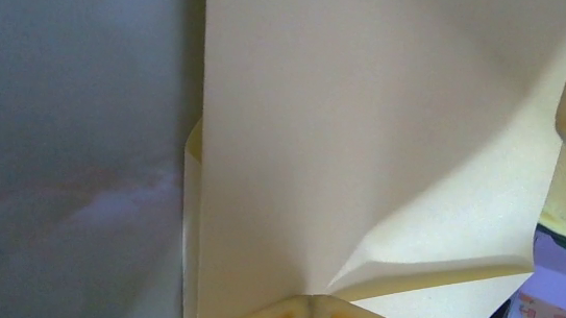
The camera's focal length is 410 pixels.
Query: how much do i slide the jaws over and up or down so they're lined up on the paper at (391,56)
Answer in cm.
Result: right 1.5 and up 5.1
Query: Distance from the jaw tips to the paper at (391,56) along the approach axis in cm?
Result: 1.3
